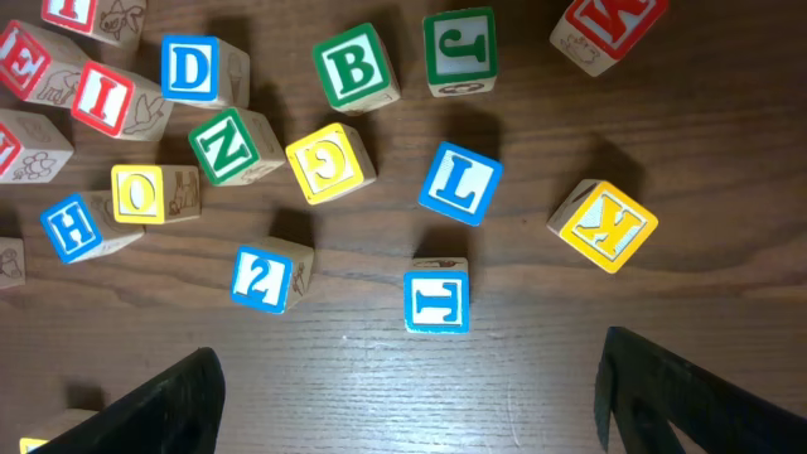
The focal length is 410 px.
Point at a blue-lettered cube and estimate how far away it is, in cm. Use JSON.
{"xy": [463, 178], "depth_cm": 18.1}
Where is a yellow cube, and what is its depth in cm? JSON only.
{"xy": [329, 158], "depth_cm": 19.0}
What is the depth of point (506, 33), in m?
0.199
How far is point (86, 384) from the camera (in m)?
0.265
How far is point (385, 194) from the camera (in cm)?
21.8
